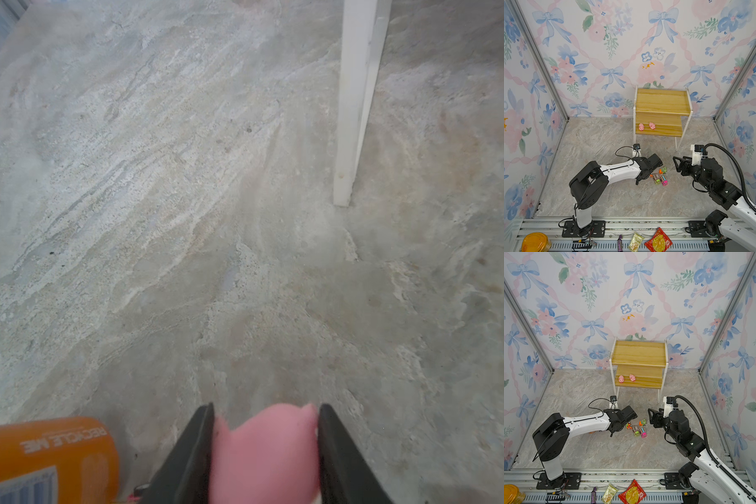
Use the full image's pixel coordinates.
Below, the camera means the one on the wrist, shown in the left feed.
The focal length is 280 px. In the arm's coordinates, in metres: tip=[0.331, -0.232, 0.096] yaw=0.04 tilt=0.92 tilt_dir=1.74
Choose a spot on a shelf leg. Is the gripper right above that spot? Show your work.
Shelf leg: pixel (355, 109)
Where the gripper would land: (261, 421)
Gap right in the picture ≈ 0.049 m
Gap up in the picture ≈ 0.126 m
Picture right, in the arm's axes = (cos(yaw), sin(yaw)) = (cos(0.04), sin(0.04)) = (0.999, 0.040)
Picture up, in the arm's axes = (-sin(yaw), cos(yaw)) = (-0.040, 0.999)
Move = gap right × picture right + gap up × picture up = 0.049 × (0.999, 0.040) + 0.126 × (-0.040, 0.999) = (0.044, 0.128) m
Goal = tip + move = (0.331, -0.232) + (0.044, 0.128) = (0.375, -0.104) m
Distance to move = √(0.044² + 0.128²) = 0.135 m
Lined up (within 0.02 m)? 0.135 ≥ 0.02, so no
